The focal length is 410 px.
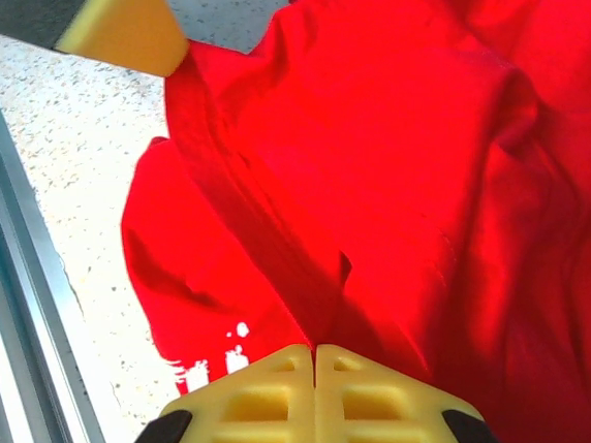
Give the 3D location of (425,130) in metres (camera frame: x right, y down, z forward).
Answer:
(0.044, -0.031, 0.135)

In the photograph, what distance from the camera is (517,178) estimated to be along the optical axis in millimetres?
129

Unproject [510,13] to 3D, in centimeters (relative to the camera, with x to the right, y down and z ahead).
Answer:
(9.7, -9.4, 17.7)

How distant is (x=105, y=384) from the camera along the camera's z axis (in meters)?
0.212

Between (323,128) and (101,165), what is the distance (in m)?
0.154

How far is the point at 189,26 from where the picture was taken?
261mm

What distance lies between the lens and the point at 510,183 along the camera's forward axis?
5.04 inches

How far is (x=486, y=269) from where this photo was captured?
0.124 meters

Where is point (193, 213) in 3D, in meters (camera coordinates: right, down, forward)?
(-0.045, -0.004, 0.182)

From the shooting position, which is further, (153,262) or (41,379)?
(41,379)

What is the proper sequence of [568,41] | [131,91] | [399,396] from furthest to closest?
[131,91] → [568,41] → [399,396]

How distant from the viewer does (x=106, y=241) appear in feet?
0.733

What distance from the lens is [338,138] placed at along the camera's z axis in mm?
148

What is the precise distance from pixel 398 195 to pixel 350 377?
7.3 centimetres

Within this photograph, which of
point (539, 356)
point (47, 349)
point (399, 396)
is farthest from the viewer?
point (47, 349)

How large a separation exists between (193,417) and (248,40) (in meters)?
0.232

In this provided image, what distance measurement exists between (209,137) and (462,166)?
0.335 ft

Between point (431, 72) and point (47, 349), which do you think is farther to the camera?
point (47, 349)

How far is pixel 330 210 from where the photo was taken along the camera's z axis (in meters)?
0.142

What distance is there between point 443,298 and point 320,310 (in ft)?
0.131

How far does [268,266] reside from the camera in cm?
14.4

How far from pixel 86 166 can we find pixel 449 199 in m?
0.211

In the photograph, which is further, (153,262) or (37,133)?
(37,133)
